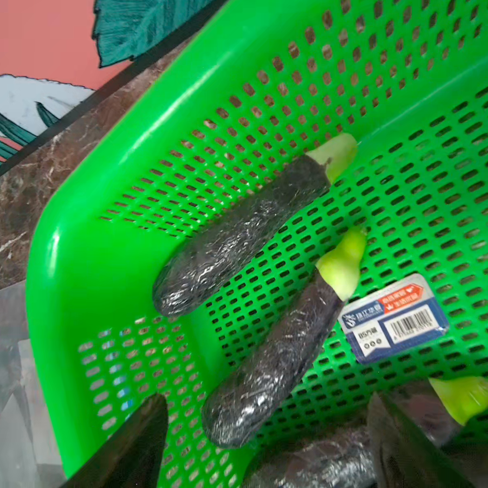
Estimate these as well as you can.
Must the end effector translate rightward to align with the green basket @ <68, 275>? No
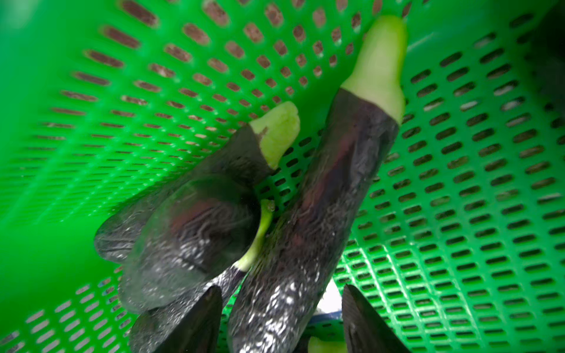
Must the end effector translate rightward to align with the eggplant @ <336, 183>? Yes
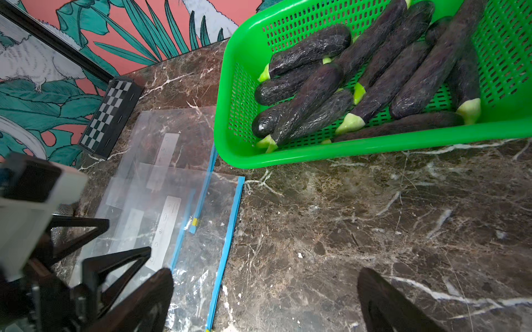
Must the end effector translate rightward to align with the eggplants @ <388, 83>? Yes
